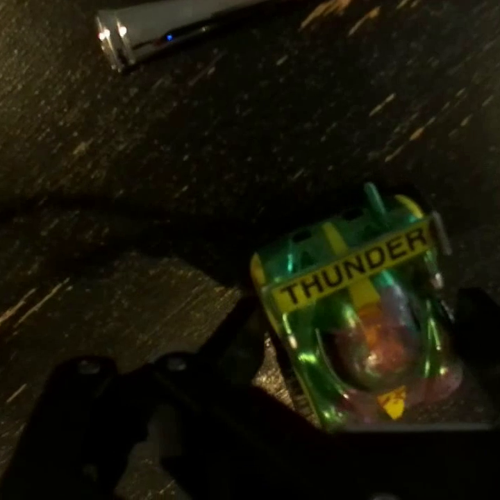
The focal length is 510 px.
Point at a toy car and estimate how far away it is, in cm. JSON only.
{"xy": [346, 276], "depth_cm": 14.5}
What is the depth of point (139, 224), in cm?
17.3
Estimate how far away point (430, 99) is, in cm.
17.4
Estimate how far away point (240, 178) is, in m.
0.173
